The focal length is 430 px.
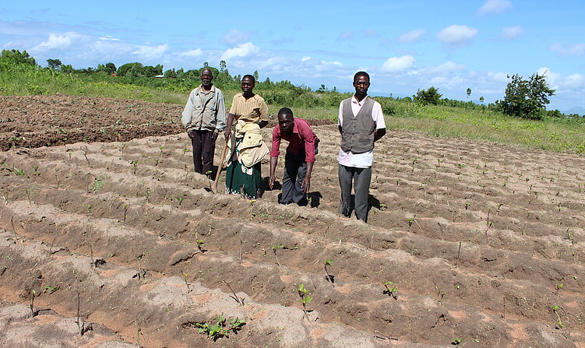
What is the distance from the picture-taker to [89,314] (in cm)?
300

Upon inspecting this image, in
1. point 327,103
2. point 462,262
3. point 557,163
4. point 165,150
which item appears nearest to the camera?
point 462,262

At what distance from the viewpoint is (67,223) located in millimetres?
4239

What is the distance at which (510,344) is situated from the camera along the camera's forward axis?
9.08 ft

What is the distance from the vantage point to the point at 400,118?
1994 cm

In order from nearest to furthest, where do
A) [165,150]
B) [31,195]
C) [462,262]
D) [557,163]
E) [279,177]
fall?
[462,262] < [31,195] < [279,177] < [165,150] < [557,163]

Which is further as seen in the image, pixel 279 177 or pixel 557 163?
pixel 557 163

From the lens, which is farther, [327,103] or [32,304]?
[327,103]

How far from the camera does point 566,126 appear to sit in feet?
75.9

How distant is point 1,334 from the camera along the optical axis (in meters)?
2.48

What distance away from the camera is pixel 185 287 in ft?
10.3

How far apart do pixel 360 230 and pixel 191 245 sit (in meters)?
1.68

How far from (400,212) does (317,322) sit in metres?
2.70

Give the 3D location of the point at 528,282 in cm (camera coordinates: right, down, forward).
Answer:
(191, 88, 346)

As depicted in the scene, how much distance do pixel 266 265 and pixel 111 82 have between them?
28174 millimetres

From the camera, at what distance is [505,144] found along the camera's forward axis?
13.5 metres

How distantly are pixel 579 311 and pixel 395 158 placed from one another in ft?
20.4

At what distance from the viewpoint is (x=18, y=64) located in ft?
76.1

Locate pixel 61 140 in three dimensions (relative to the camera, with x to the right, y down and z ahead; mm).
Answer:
(-4618, -671, 8593)

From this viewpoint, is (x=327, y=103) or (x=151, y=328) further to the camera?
(x=327, y=103)

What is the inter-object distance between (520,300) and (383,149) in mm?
7266

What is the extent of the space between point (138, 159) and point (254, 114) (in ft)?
9.78

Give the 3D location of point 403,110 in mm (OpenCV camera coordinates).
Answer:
(6133, -3516, 23601)
